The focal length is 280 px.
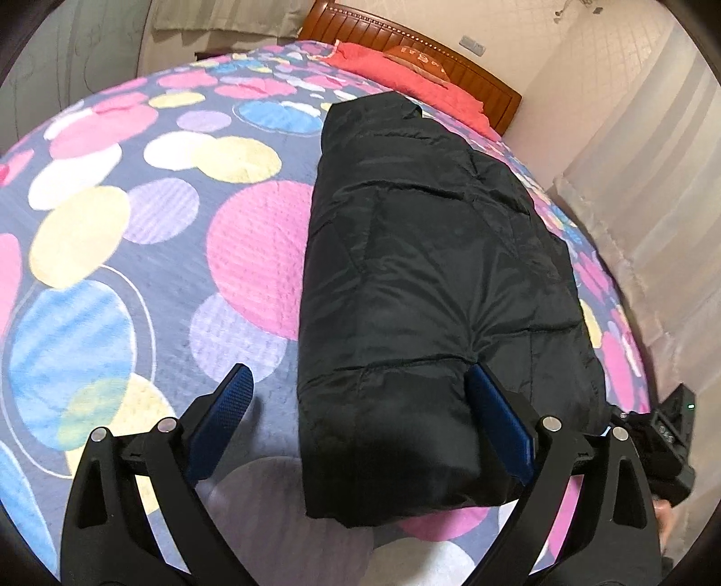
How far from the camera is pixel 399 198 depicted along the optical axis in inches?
6.36

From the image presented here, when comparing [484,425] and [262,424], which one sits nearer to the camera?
[484,425]

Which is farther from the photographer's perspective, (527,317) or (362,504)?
(527,317)

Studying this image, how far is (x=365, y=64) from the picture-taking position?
0.966 meters

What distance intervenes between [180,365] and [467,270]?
6.55 inches

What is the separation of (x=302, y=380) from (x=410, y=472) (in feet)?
0.205

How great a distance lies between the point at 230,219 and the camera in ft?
0.661

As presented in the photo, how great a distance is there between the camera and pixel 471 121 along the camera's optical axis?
107.9 cm

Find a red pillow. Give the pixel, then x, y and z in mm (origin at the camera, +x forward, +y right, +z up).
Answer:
[405, 76], at (997, 203, 1004)

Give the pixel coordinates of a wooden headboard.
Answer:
[405,41]

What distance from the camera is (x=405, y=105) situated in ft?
0.747

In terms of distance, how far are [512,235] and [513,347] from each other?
0.092 metres

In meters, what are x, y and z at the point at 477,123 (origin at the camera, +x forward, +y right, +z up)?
(1.094, 0.565, 0.829)

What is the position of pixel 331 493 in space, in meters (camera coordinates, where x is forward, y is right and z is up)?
(0.093, -0.013, -0.083)

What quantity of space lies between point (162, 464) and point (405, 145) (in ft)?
0.779

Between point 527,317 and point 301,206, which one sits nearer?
point 527,317

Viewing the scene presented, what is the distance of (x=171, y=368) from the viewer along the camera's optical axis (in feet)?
0.415

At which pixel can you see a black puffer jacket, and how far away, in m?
(428, 270), 0.131 m

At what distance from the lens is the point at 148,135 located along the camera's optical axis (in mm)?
212

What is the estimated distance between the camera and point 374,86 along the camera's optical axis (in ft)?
2.860

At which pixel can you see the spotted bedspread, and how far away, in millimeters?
(135, 226), 155 millimeters
